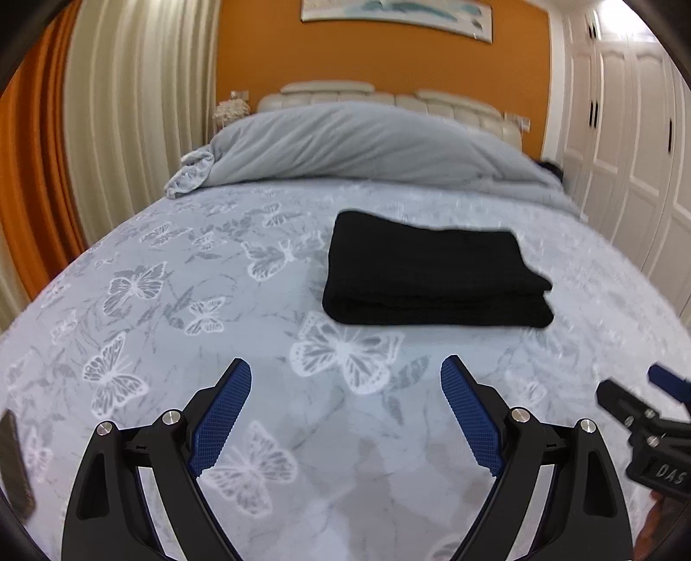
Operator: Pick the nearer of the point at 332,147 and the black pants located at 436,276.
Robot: black pants located at 436,276
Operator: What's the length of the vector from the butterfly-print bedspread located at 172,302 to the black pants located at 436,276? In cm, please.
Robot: 34.1
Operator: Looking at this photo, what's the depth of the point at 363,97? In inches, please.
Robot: 55.8
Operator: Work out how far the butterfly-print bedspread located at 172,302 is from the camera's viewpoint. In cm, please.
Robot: 30.8
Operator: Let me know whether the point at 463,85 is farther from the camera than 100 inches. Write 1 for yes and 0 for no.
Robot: 0
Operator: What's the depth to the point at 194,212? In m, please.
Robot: 0.591
